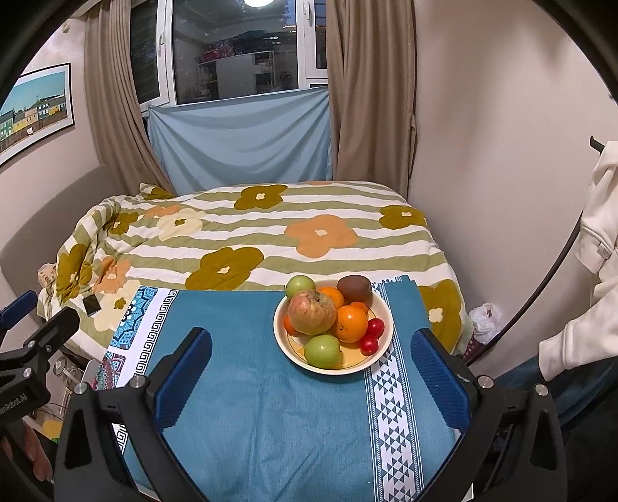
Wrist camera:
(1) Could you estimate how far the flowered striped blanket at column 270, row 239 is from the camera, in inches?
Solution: Close to 36.7 in.
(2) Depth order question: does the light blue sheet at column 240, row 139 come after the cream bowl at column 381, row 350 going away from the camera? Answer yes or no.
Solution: Yes.
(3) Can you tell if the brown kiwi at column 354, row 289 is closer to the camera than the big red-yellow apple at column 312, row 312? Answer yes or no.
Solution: No.
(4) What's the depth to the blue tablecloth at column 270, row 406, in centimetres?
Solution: It's about 30.5 cm away.
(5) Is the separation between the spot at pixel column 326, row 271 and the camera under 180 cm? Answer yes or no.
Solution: Yes.
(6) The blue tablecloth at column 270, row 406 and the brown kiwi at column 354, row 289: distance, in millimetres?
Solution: About 240 mm apart.
